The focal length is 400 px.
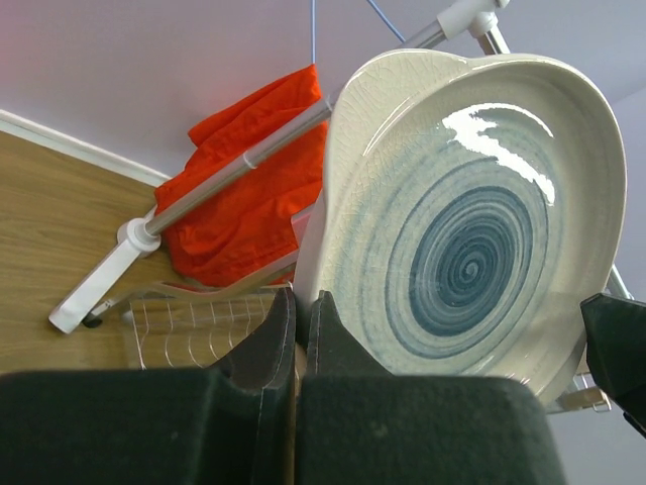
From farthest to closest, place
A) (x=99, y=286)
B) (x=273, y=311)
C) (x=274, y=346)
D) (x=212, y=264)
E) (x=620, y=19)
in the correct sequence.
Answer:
(x=620, y=19)
(x=212, y=264)
(x=99, y=286)
(x=273, y=311)
(x=274, y=346)

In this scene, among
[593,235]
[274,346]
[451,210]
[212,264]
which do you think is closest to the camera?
[274,346]

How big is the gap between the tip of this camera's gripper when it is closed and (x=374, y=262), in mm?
30

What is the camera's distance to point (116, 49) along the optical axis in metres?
0.499

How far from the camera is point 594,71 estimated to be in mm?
742

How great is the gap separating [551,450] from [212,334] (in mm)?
668

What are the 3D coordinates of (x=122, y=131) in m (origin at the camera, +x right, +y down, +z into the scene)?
(-0.319, -0.181, 0.615)

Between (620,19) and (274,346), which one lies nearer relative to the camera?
(274,346)

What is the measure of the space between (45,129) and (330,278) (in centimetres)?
62.0

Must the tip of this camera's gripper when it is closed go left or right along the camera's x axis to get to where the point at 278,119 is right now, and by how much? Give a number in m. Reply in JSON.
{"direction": "left", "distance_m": 0.054}

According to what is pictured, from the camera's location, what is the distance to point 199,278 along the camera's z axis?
2.013ft

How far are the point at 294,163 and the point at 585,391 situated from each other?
49.5 centimetres

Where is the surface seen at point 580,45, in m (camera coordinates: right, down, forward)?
(0.440, -0.347, 0.674)

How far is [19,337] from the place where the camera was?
1.449 feet

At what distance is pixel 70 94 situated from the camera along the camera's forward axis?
1.768 ft

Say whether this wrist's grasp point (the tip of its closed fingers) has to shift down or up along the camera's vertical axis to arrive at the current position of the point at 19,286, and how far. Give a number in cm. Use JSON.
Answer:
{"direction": "down", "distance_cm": 2.8}

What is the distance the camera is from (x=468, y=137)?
0.528 feet

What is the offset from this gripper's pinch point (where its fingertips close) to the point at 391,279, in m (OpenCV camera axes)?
(0.034, -0.005, 0.016)

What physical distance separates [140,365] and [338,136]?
52.6 centimetres

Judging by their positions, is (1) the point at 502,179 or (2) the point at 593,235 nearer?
(1) the point at 502,179

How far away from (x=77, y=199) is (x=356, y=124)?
581mm

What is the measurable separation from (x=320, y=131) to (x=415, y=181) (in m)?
0.350

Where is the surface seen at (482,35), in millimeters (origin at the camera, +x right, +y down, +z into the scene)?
(148, -199, 368)

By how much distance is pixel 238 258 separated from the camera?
56.1 cm

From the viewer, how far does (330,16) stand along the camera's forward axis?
52.5cm

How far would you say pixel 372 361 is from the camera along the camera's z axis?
79 mm

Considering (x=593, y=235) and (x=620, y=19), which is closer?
(x=593, y=235)
